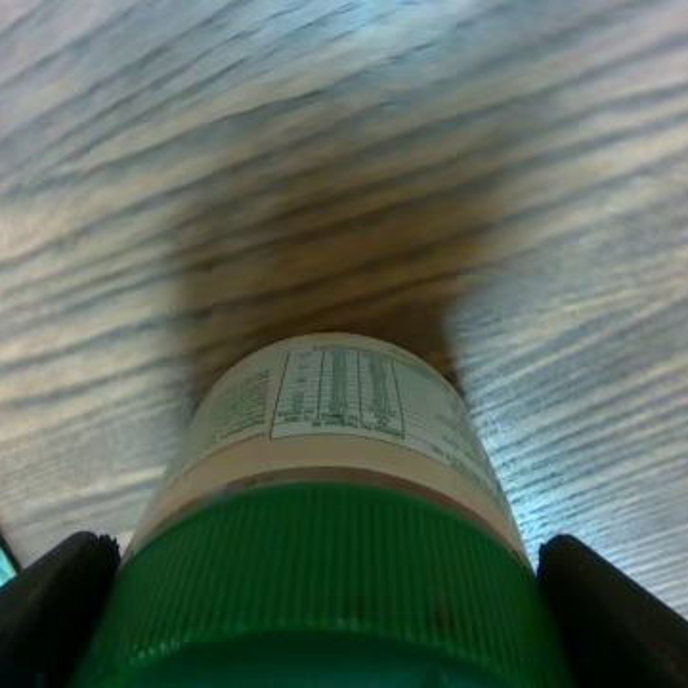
sensor-to-green ribbed cap located at (323, 583) distance - 6.4 centimeters.
